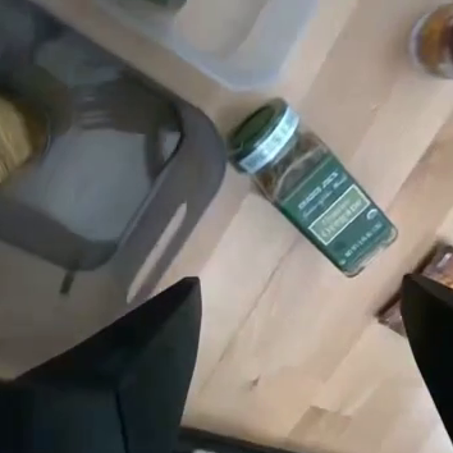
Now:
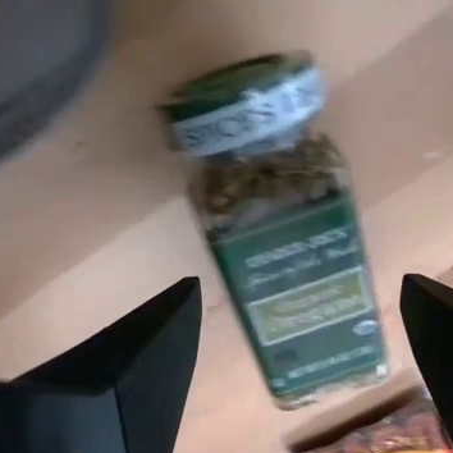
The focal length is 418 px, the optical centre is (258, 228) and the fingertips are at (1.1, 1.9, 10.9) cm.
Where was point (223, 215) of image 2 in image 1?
[276, 192]
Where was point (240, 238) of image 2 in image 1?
[289, 198]
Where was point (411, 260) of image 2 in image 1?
[391, 169]
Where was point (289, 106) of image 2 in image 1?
[285, 131]
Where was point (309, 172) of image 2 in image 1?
[307, 153]
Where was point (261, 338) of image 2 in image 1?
[322, 242]
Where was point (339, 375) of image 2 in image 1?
[371, 245]
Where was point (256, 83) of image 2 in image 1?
[267, 128]
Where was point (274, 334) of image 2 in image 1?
[327, 237]
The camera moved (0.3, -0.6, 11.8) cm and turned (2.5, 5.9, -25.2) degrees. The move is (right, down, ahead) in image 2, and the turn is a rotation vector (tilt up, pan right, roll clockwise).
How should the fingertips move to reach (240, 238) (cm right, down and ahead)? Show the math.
Match in image 1: (289, 198)
Lens distortion: small, but there's too little parallax to triangulate reliably
Depth by eye ≈ 11.3 cm
Right of the camera = (x − centre x) × depth ÷ focal length = (240 − 258) × 11.3 ÷ 418 = -0.5 cm
Down from the camera = (y − centre y) × depth ÷ focal length = (238 − 228) × 11.3 ÷ 418 = 0.3 cm
Offset = (right, down, depth) − fingertips = (-0.5, 0.3, 11.3) − (1.1, 1.9, 10.9) = (-1.6, -1.6, 0.4) cm
Between the fingers? maybe
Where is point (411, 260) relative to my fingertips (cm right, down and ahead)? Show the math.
Match in image 1: (391, 169)
Lens distortion: small
Corrected for the turn = (391, 169) rotated by (-2.5, -5.9, 25.2) degrees = (354, 239)
Disparity in x = 354 − 411 = -57 px
Pixels from centre = 354 − 258 = 96 px
Depth = (focal length × move right − pixels from centre × move ahead) ÷ disparity = (418 × 0.3 − 96 × 11.8) ÷ (-57) = (125.4 − 1132.8) ÷ (-57) = -1007.4 ÷ (-57) = 17.7 cm
Right of the camera = (x − centre x) × depth ÷ focal length = (411 − 258) × 17.7 ÷ 418 = 6.5 cm
Down from the camera = (y − centre y) × depth ÷ focal length = (260 − 228) × 17.7 ÷ 418 = 1.4 cm
Offset = (right, down, depth) − fingertips = (6.5, 1.4, 17.7) − (1.1, 1.9, 10.9) = (5.4, -0.5, 6.8) cm
Between the fingers? no
